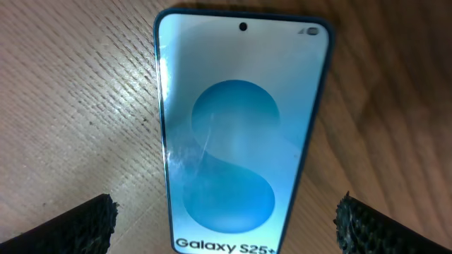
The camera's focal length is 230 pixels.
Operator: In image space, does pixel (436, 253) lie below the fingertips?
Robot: yes
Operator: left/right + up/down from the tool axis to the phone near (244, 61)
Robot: right: 8 mm, up: 54 mm
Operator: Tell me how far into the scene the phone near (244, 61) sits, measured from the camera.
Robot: ~101 mm
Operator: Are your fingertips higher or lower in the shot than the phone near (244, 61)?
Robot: lower
